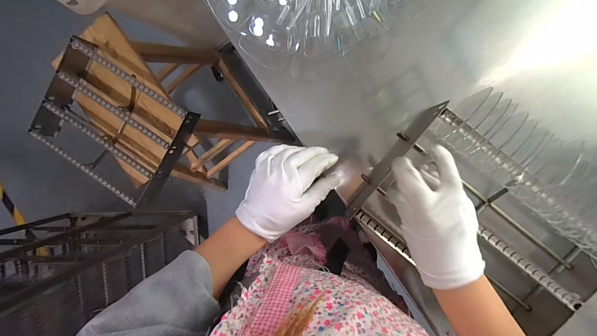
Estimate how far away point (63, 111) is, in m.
0.590
